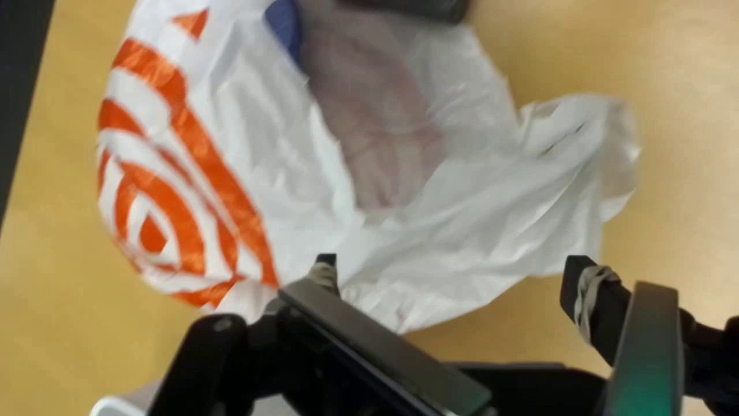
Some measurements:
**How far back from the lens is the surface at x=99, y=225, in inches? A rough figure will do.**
The surface at x=99, y=225 sits about 21 inches away.

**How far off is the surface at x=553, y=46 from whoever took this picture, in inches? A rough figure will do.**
The depth is 13 inches.

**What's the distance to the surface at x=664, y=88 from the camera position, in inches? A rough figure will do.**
12 inches.

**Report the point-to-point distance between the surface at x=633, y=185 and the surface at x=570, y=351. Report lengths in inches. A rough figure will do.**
approx 6 inches

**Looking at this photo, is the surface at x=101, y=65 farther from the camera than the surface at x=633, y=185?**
yep

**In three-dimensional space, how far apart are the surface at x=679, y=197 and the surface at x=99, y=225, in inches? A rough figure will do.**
Best guess: 24 inches.

